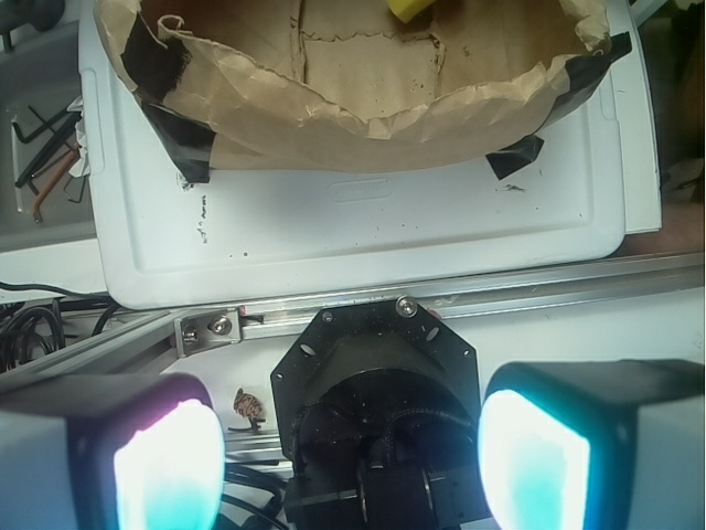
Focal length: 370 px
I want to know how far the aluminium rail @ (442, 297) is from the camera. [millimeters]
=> 268 millimeters
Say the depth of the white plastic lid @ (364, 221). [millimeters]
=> 269 millimeters
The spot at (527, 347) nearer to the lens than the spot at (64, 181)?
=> Yes
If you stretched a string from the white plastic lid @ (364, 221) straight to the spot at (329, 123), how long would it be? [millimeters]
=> 133 millimeters
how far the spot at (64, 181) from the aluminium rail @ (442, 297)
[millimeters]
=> 373 millimeters
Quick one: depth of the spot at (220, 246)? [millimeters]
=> 272 millimeters
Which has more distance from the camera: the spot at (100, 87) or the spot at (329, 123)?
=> The spot at (100, 87)
